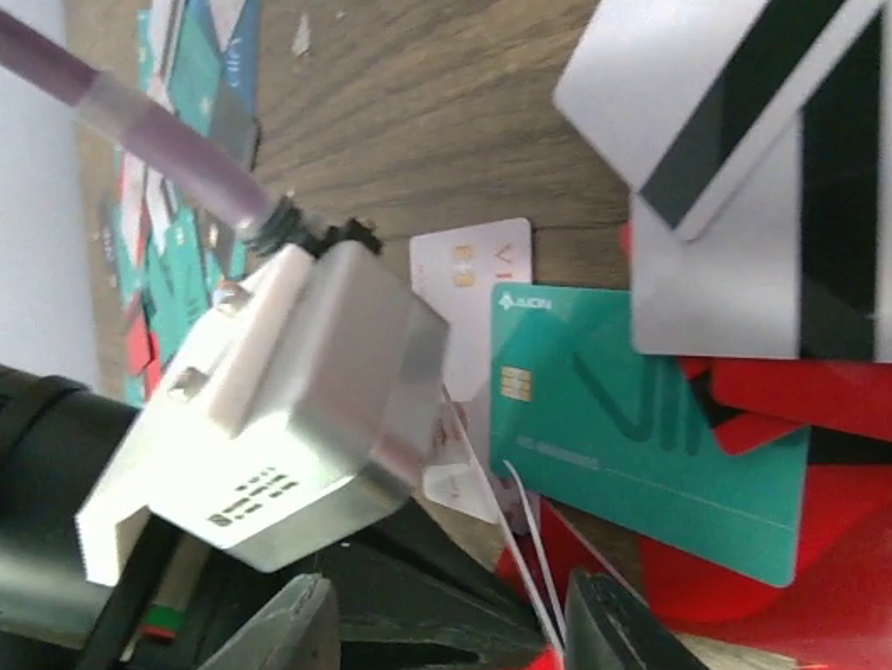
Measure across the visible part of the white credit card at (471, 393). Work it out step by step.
True size ≈ 8.6 cm
Edge pixels: (471, 226), (471, 513)
Size in the image = 513 - 226 = 287 px
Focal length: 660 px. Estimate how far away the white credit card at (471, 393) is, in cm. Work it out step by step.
Distance from the camera = focal length * true size / size in the image = 660 * 8.6 / 287 = 19.8 cm
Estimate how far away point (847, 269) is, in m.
0.104
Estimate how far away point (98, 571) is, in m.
0.128
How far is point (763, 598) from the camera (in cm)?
12.6
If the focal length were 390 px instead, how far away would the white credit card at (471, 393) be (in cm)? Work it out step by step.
Distance from the camera = focal length * true size / size in the image = 390 * 8.6 / 287 = 11.7 cm
